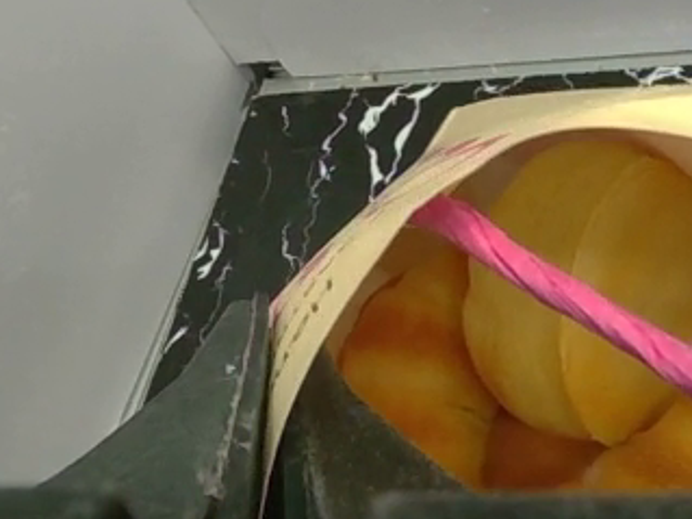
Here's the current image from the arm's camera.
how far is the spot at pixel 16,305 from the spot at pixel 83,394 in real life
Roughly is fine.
0.07 metres
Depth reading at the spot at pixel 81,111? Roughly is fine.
0.52 metres
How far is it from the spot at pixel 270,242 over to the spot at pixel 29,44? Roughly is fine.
0.17 metres
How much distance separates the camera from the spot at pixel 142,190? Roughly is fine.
0.57 metres
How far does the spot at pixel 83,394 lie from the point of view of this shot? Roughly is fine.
0.53 metres
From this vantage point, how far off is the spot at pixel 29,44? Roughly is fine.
0.49 metres
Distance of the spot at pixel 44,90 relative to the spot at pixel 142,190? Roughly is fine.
0.09 metres
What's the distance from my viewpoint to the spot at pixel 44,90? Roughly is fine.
0.50 metres
